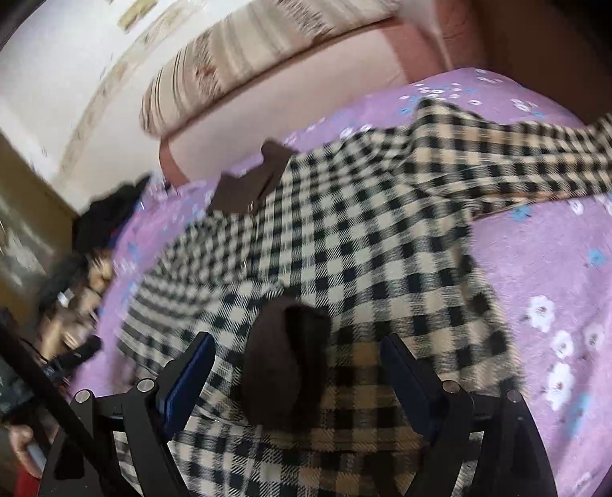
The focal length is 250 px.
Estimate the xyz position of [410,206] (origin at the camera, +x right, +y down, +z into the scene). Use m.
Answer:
(0.092, -0.038, 0.202)

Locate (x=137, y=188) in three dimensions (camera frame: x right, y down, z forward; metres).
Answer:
(-0.692, -0.265, 0.830)

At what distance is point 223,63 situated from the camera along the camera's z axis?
44.5 centimetres

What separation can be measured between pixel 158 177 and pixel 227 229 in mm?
610

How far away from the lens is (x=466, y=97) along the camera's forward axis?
0.949ft

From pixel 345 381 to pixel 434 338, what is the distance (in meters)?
0.06

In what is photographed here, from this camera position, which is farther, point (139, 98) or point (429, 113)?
point (139, 98)

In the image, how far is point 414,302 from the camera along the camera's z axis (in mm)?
153

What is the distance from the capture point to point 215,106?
0.52 metres

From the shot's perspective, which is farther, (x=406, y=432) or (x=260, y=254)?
(x=260, y=254)

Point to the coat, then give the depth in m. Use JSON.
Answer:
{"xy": [361, 232], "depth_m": 0.221}

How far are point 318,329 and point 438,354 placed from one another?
0.283ft

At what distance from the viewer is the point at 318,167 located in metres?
0.33

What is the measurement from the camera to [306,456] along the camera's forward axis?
0.378ft

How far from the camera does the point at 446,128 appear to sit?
0.644 feet

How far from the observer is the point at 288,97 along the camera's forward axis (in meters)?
0.49

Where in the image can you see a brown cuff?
(285,364)

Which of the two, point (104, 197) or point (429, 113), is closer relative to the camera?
point (429, 113)

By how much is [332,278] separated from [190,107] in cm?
57.8
